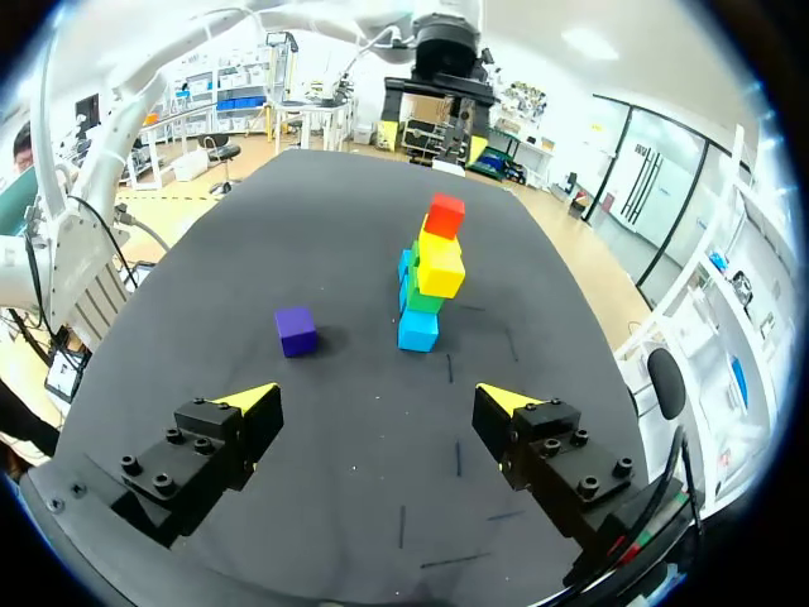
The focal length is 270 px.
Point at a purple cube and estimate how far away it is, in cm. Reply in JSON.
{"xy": [296, 331], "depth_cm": 20.7}
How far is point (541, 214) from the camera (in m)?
2.92
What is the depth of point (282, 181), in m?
0.47
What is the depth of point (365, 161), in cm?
63.4
